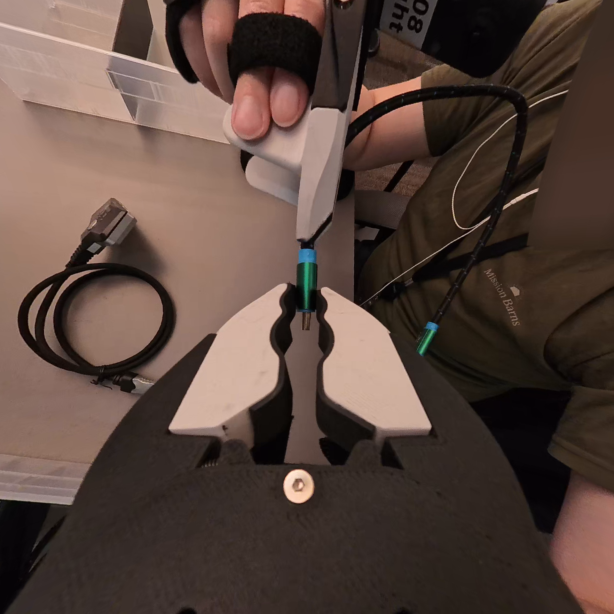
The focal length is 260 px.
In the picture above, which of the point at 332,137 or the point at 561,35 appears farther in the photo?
the point at 561,35

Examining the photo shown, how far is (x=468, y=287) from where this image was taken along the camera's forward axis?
323mm

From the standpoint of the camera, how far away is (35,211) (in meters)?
0.317

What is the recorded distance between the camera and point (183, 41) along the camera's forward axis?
134 millimetres

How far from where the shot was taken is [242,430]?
65mm

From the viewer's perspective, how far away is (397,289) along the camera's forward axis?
41.6cm

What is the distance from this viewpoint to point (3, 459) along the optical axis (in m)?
0.254

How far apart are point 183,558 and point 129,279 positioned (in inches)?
14.17

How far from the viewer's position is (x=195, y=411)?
0.068 metres

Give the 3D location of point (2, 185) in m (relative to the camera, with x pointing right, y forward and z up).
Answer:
(-0.371, 0.313, 0.148)

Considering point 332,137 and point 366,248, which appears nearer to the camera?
point 332,137

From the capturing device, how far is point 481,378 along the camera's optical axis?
0.383 metres

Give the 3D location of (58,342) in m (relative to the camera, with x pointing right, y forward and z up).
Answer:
(-0.283, 0.294, -0.041)

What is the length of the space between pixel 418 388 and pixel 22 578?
422 mm

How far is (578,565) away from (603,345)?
18.0 cm

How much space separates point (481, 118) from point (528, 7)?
0.241m

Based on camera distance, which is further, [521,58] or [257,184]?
[521,58]
